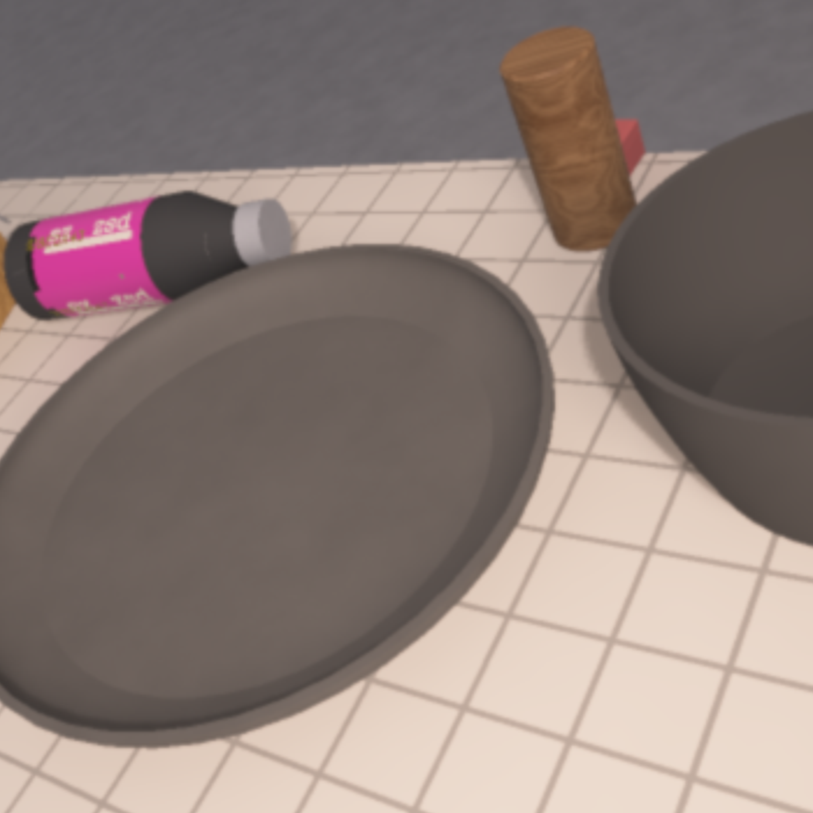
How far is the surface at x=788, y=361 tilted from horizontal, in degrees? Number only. 0
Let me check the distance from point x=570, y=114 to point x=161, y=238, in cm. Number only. 19.3
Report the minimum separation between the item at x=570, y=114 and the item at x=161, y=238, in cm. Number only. 12.2
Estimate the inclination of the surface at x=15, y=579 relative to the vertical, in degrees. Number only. 65
